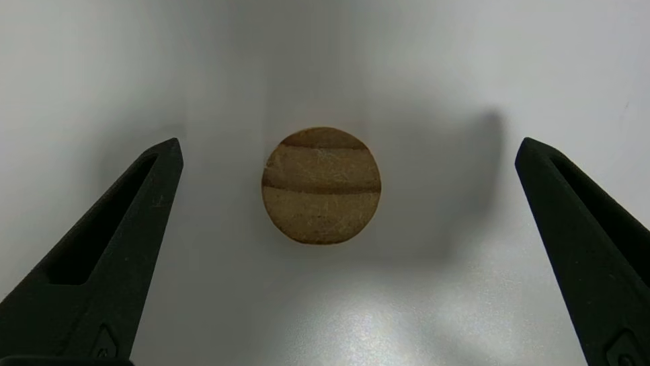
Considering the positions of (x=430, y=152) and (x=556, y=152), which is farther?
(x=430, y=152)

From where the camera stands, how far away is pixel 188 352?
5.41 inches

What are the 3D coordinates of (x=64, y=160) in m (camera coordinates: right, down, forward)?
(-0.083, -0.007, 0.135)

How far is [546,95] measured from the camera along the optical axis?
157mm

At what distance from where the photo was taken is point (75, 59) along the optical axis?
0.14 meters

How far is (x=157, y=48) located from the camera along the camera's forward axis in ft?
0.45

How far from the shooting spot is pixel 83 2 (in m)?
0.14

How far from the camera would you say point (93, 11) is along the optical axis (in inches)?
5.34

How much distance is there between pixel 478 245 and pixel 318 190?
6.2 centimetres

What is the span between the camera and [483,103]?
0.504 feet

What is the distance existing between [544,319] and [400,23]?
115 mm

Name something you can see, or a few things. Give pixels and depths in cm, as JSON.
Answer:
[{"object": "white table", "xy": [11, 27], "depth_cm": 13.2}]

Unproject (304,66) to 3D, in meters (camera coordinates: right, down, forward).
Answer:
(-0.007, -0.039, 0.145)

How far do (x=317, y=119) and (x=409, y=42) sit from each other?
4.2 centimetres

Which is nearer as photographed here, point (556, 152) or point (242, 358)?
point (556, 152)

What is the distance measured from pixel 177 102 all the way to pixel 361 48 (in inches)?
2.50

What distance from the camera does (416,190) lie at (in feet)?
0.49
